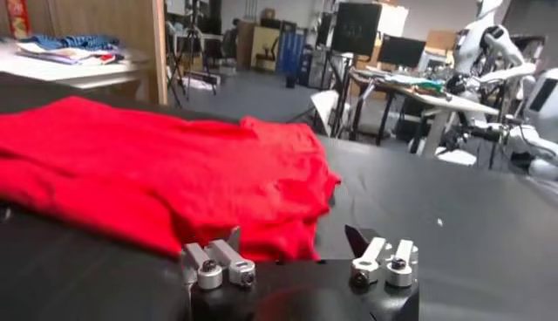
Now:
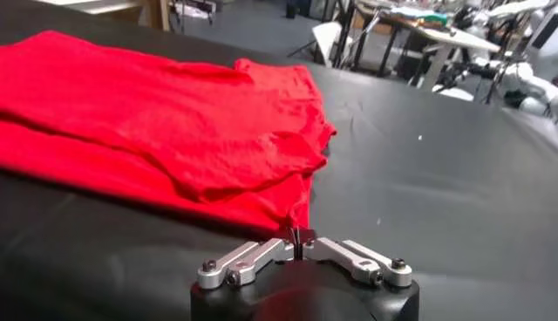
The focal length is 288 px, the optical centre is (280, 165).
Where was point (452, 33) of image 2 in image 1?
[449, 98]
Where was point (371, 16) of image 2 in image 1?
[366, 84]
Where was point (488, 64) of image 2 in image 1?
[491, 127]
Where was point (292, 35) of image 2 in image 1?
[292, 103]
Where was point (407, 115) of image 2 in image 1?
[418, 191]
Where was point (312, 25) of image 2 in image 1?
[311, 94]
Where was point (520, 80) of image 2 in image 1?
[527, 142]
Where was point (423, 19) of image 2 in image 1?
[417, 86]
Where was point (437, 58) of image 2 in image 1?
[436, 122]
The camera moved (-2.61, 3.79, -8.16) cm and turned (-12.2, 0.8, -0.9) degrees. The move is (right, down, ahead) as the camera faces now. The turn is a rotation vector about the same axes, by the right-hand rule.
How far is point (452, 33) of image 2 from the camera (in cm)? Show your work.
Match in image 1: (449, 98)
Lens distortion: small
Corrected for the turn = (449, 98) rotated by (12.2, -0.8, 0.9) degrees = (458, 33)
Disparity in x = 458 - 452 = 6 px, too small to triangulate
Depth ≈ 138.1 cm
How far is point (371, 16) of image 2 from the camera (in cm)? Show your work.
Match in image 1: (366, 84)
Lens distortion: small
Corrected for the turn = (366, 84) rotated by (12.2, -0.8, 0.9) degrees = (371, 15)
Disparity in y = 15 - 16 = -1 px, too small to triangulate
Depth ≈ 196.0 cm
